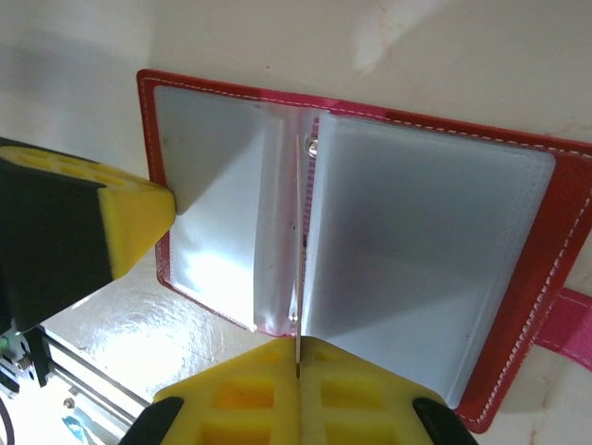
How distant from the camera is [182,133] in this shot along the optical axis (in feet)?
0.458

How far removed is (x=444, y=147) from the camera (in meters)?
0.097

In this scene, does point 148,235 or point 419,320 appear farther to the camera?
point 148,235

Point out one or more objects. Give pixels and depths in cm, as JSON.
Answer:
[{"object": "card holder", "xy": [550, 234], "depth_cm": 9.5}]

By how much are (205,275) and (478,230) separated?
111 mm

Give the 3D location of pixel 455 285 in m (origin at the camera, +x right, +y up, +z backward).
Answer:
(0.047, -0.018, -0.109)

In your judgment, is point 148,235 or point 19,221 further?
point 148,235

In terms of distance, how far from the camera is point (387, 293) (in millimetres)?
121

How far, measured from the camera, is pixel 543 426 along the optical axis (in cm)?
12.3

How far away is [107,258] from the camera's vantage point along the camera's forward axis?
0.131 meters

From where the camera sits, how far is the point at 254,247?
142 mm

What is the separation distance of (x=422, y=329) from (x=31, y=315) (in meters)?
0.130

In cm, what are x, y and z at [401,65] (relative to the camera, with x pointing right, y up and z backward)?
(2.9, 4.4, -10.4)

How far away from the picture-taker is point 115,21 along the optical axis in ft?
0.474

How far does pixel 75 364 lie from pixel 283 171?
266 millimetres

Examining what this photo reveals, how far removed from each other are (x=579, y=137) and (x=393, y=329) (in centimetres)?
7.5

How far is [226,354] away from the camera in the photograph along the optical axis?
0.621ft

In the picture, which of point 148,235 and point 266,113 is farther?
point 148,235
